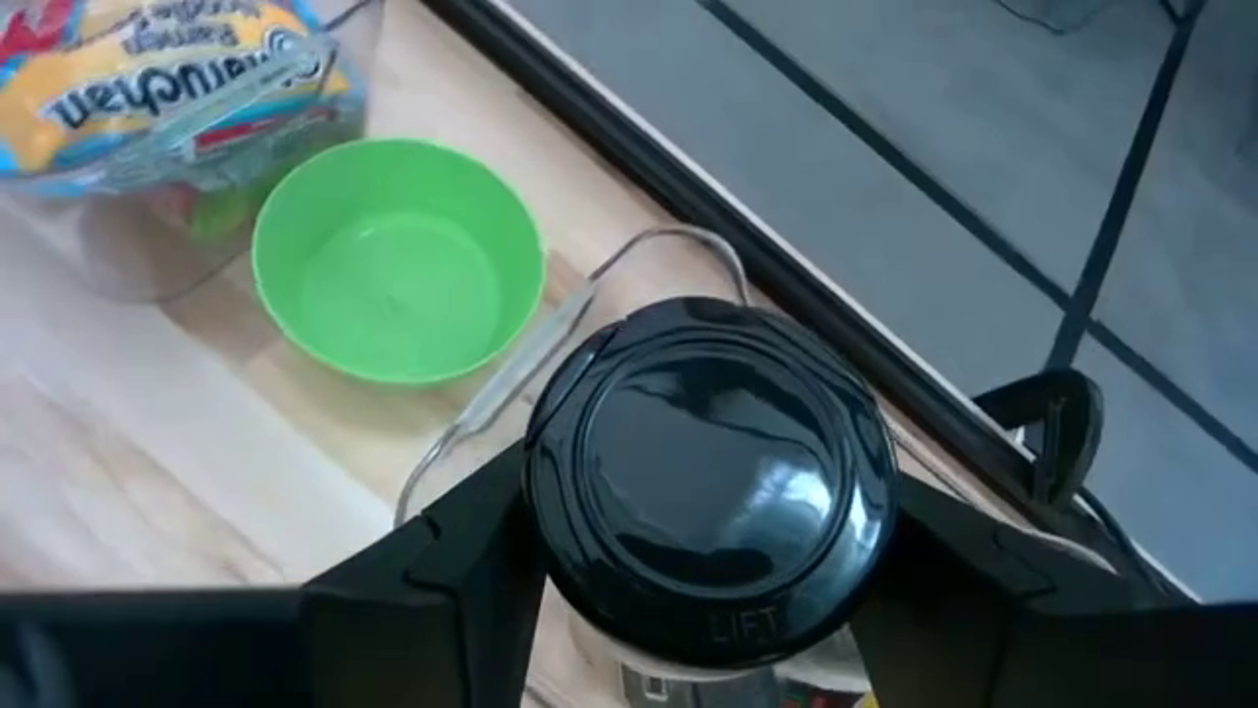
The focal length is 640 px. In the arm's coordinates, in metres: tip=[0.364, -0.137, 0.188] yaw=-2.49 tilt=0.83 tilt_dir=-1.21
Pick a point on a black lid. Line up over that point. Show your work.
Black lid: at (710, 471)
Going straight down, the gripper lands at: (691, 463)
Error right in the image ≈ -0.011 m, after correcting for the viewing angle (in raw pixels, the point is right of the landing spot)
Error up in the image ≈ -0.009 m
Image right, in the arm's axes = (cos(yaw), sin(yaw)) = (cos(-2.49), sin(-2.49)) = (-0.795, -0.606)
Image up, in the arm's axes = (-sin(yaw), cos(yaw)) = (0.606, -0.795)
Move = error right * image right + error up * image up = -0.011 * (-0.795, -0.606) + (-0.009) * (0.606, -0.795) = (0.003, 0.014) m
Target = tip + move = (0.364, -0.137) + (0.003, 0.014) = (0.367, -0.123) m
Distance to move = sqrt(0.003^2 + 0.014^2) = 0.014 m
Lined up to begin with (within 0.02 m)? 0.014 < 0.02, so yes
